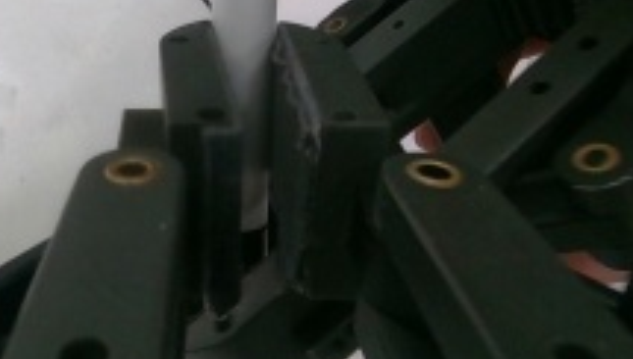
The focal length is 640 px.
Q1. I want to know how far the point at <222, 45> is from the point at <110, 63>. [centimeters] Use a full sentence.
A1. Measured point to point, the point at <222, 45> and the point at <110, 63> are 15.3 centimeters apart.

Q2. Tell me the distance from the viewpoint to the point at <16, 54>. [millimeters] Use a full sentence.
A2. The point at <16, 54> has a depth from the camera of 218 millimeters.

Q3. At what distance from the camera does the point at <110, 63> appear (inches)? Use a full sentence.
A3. From the viewpoint of this photo, the point at <110, 63> is 9.6 inches away.

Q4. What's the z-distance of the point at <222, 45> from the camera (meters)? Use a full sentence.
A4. The z-distance from the camera to the point at <222, 45> is 0.108 meters.

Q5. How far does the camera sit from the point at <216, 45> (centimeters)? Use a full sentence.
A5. The distance from the camera to the point at <216, 45> is 10.6 centimeters.

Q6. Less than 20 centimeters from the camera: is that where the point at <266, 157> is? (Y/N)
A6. Y

